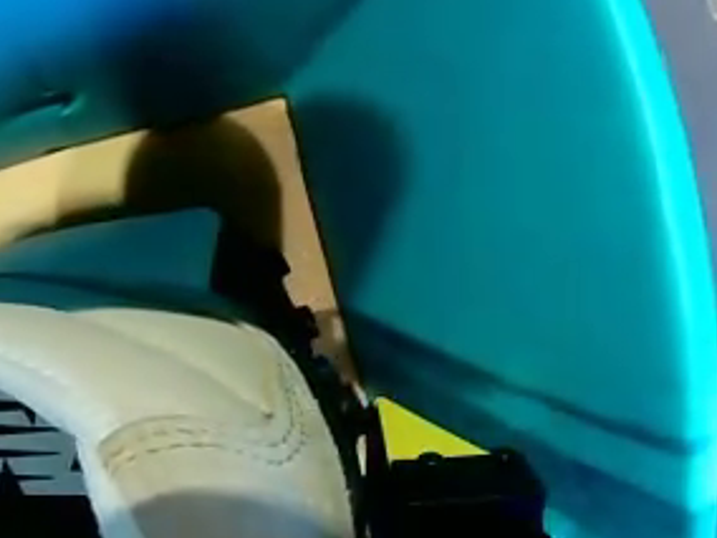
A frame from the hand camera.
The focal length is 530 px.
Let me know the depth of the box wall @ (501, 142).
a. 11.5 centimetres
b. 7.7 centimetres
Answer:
b
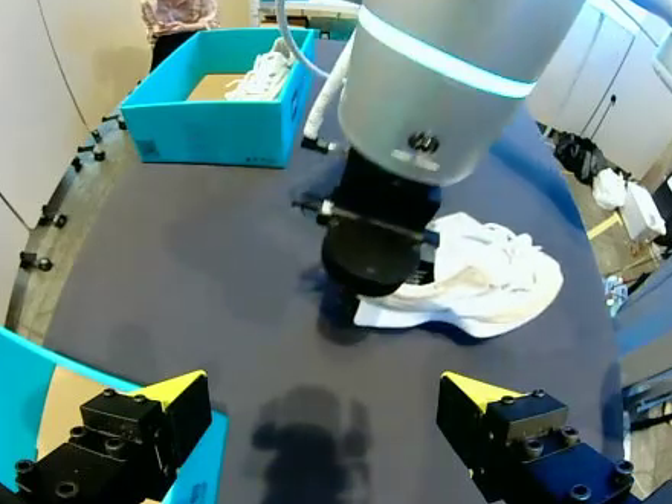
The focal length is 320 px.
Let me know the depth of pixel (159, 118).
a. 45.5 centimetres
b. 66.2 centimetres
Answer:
a
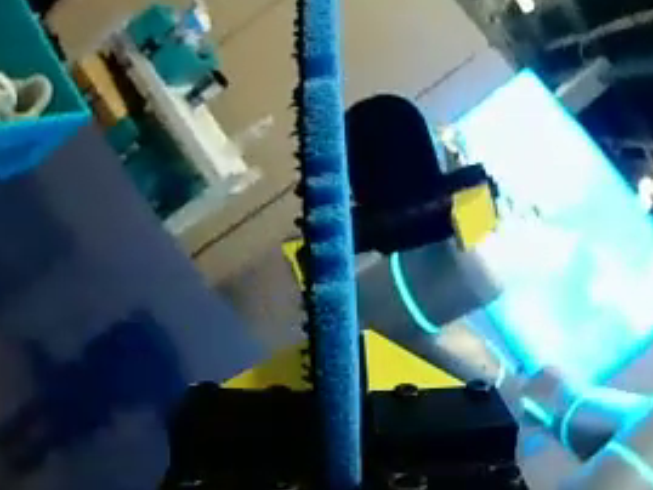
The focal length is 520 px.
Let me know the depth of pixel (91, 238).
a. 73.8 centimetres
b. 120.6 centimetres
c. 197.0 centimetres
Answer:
a
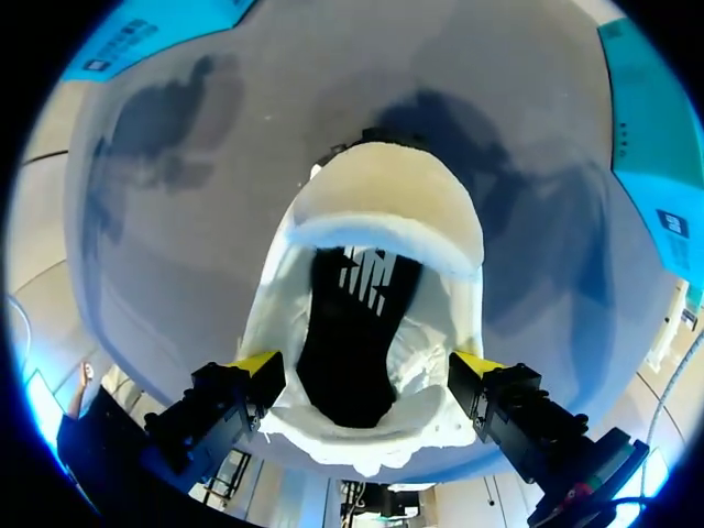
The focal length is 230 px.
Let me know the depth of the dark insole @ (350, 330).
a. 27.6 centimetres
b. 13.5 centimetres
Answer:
b
